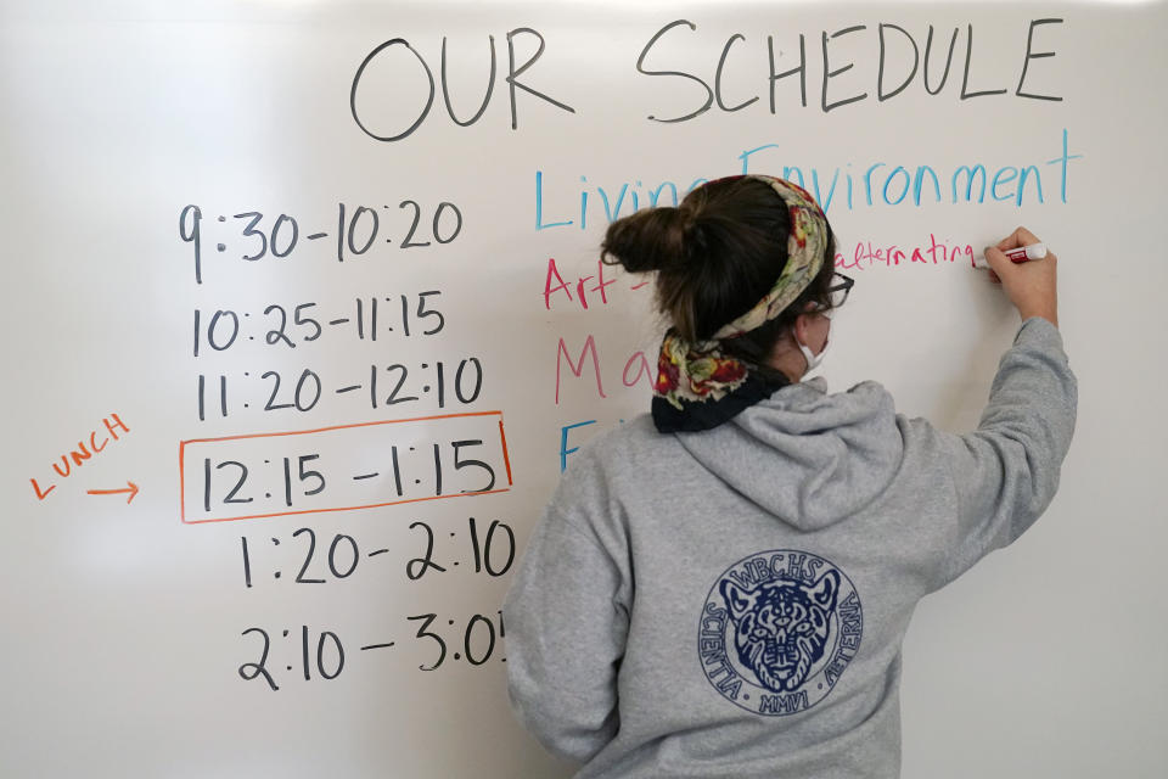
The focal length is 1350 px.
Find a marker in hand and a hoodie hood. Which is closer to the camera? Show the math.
Marker in hand: pixel (1015, 255), depth ≈ 169.0 cm
Hoodie hood: pixel (807, 452), depth ≈ 130.1 cm
Depths: 130.1 < 169.0
Closer to the camera: hoodie hood
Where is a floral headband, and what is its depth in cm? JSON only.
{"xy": [714, 370], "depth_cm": 130.0}
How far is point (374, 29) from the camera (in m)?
1.57
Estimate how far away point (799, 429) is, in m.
1.31
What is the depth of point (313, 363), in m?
1.58
